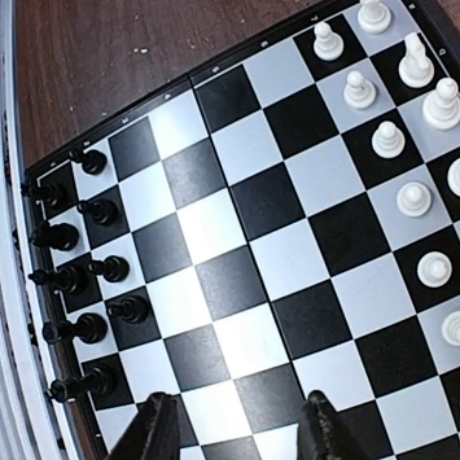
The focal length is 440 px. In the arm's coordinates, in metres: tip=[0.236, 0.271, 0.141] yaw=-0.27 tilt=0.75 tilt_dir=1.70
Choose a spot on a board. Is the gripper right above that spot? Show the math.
Board: at (267, 242)
Where the gripper would land: (319, 350)
Error right in the image: about -0.024 m
Error up in the image: about 0.053 m
Image right, in the arm's axes = (cos(yaw), sin(yaw)) = (cos(-0.27), sin(-0.27)) = (0.964, -0.267)
Image up, in the arm's axes = (-sin(yaw), cos(yaw)) = (0.267, 0.964)
Move = error right * image right + error up * image up = -0.024 * (0.964, -0.267) + 0.053 * (0.267, 0.964) = (-0.009, 0.057) m
Target = tip + move = (0.236, 0.271) + (-0.009, 0.057) = (0.227, 0.328) m
Length of the move = sqrt((-0.009)^2 + 0.057^2) = 0.058 m
Lined up (within 0.02 m)? 0.058 >= 0.02, so no
